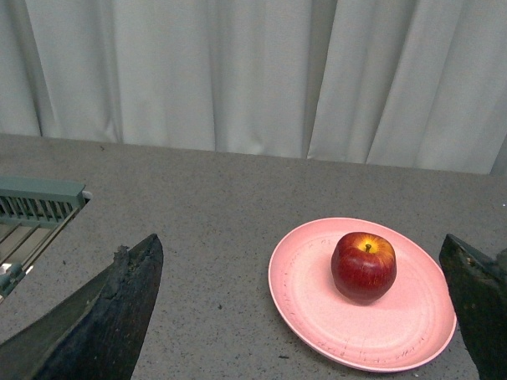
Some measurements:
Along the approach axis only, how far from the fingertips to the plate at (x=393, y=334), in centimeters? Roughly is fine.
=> 16
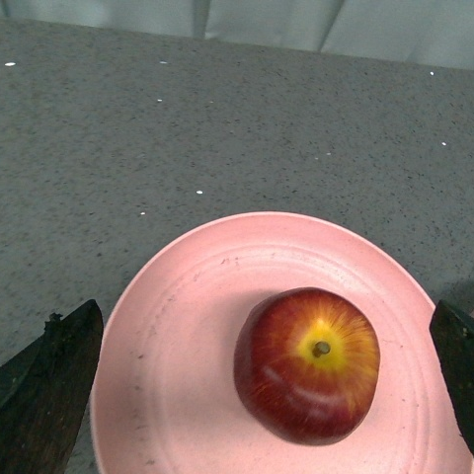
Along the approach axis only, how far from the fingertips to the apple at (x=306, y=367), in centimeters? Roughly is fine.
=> 5
